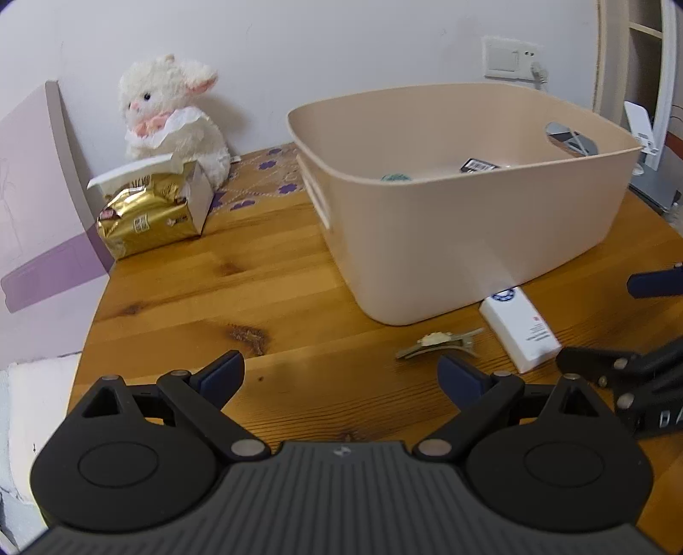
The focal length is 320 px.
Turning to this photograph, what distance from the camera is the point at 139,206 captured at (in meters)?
0.32

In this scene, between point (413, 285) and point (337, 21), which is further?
point (337, 21)

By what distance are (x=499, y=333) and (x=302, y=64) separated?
494 millimetres

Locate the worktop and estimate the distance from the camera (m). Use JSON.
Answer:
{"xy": [265, 295], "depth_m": 0.266}

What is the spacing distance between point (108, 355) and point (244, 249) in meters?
0.18

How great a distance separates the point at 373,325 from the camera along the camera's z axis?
229 mm

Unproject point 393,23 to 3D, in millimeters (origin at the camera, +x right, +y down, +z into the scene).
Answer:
(86, -438, 414)

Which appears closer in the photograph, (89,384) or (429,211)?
(429,211)

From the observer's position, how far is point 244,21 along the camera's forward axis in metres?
0.36

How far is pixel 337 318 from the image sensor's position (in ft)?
0.78

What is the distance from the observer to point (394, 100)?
0.29m

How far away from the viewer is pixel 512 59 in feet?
1.57

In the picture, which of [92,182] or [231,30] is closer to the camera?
[92,182]

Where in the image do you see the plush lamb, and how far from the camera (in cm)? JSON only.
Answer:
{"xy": [171, 115], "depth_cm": 34.5}

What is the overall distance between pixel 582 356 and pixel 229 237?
0.34 m

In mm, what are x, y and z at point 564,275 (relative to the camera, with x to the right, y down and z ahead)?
(195, -2, 235)

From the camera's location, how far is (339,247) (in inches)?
8.40

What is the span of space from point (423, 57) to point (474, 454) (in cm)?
61.1

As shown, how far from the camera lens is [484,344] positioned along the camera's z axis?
20.3 centimetres

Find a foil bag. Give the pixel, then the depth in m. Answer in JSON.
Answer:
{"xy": [145, 218], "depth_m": 0.316}
